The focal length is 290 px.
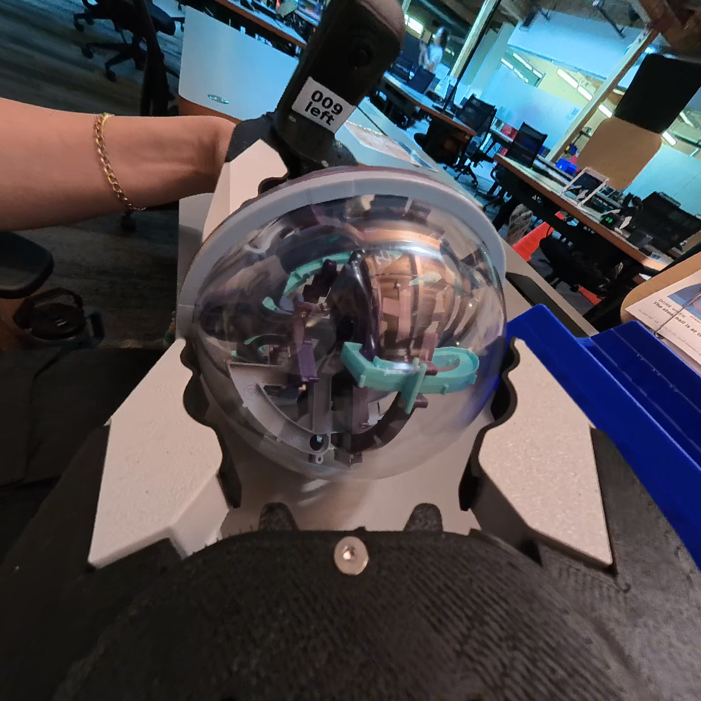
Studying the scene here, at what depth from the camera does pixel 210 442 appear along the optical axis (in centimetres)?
7.4

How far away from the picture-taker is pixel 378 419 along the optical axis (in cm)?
11.8

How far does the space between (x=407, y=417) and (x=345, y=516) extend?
0.108 metres

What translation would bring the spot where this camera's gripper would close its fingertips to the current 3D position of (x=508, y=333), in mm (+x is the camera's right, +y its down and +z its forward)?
(170, -3, 163)

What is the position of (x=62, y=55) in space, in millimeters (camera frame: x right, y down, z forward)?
(-2149, -2198, 2193)

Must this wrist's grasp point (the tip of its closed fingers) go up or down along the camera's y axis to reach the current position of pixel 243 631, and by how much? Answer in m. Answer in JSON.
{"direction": "down", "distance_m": 0.054}

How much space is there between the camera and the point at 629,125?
1425mm

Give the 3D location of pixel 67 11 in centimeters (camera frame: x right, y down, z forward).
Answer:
(-272.7, -326.5, 283.3)

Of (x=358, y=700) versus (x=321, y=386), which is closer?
(x=358, y=700)

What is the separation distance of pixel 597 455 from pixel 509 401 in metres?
0.024

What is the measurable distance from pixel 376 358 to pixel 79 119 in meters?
0.281

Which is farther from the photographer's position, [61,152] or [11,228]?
[11,228]

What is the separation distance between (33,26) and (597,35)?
25.039 ft

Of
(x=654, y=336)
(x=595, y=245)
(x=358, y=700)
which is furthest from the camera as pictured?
(x=595, y=245)

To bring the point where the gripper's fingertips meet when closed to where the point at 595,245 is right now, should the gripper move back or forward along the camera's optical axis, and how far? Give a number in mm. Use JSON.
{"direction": "forward", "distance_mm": 1429}

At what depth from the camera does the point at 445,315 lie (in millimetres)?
111

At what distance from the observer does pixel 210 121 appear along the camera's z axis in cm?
22.8

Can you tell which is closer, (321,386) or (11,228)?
(321,386)

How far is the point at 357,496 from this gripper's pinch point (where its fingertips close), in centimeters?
12.2

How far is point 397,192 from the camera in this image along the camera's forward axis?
102 mm

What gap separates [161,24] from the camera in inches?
86.28

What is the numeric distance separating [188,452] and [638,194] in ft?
22.981

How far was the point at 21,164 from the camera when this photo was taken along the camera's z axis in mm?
200

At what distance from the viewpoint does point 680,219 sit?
2.002 metres

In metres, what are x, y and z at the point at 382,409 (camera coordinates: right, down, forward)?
(0.013, 0.023, 0.116)

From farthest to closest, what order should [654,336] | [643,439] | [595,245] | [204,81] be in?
[595,245] > [204,81] > [654,336] > [643,439]

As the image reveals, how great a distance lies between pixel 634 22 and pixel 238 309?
27.472 feet
